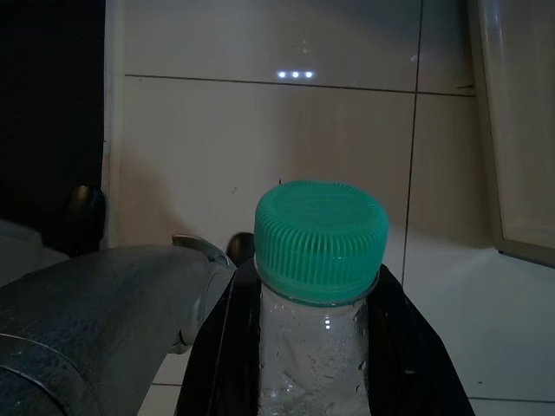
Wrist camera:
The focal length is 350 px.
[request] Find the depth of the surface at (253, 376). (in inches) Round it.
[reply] That's 3 in.
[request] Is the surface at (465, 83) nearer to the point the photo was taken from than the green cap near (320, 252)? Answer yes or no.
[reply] no
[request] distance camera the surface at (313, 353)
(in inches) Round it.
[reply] Maybe 3 in.
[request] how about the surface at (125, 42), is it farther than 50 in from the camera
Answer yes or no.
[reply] no
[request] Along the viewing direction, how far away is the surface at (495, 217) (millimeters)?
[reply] Estimated at 580 mm.
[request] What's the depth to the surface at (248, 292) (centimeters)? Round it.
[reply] Maybe 8 cm.
